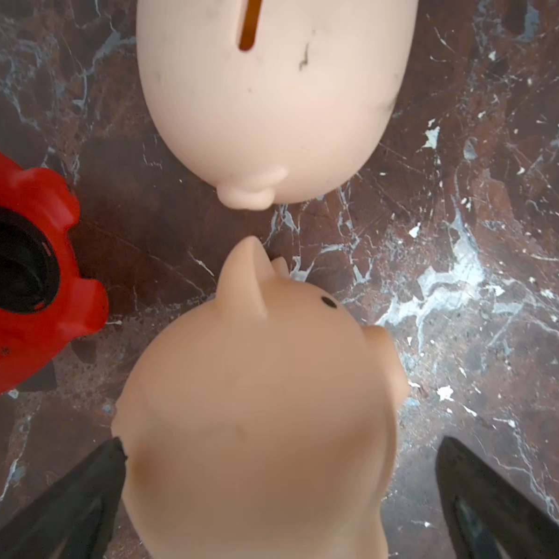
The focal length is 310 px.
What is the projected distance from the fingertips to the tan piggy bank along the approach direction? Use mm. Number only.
7

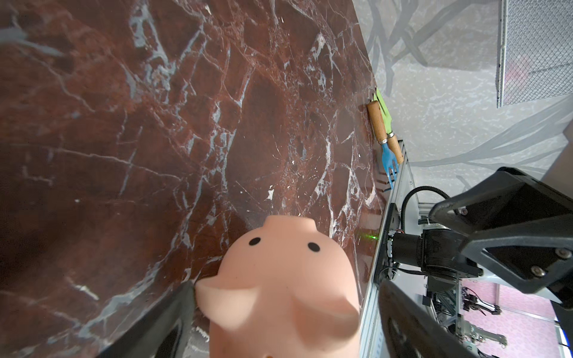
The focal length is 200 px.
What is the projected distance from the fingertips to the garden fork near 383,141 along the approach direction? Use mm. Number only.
370

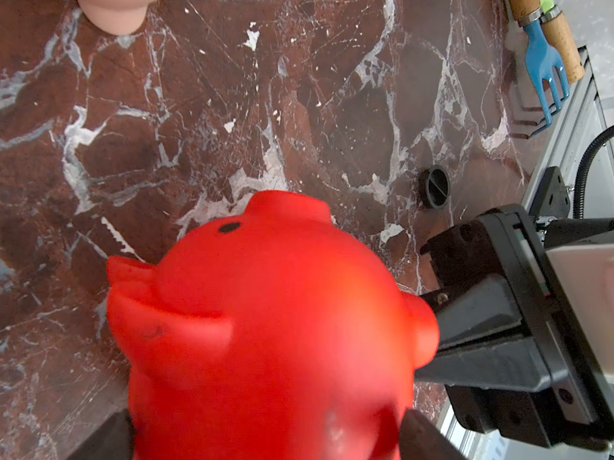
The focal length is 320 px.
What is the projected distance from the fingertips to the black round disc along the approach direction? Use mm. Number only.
197

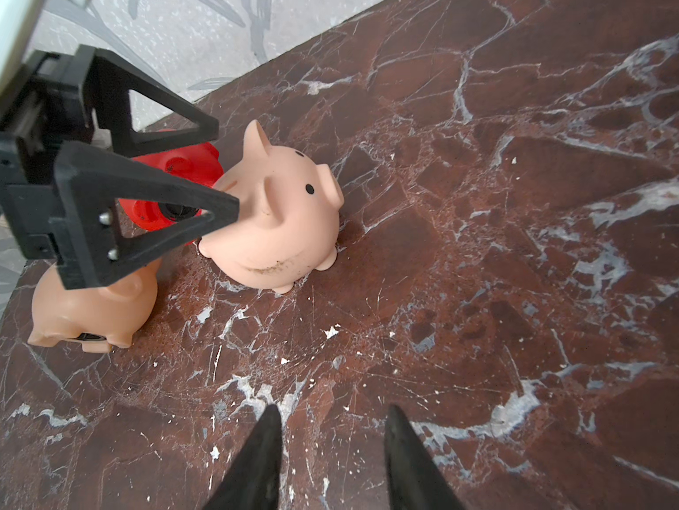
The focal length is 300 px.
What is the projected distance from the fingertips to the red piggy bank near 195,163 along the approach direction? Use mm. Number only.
263

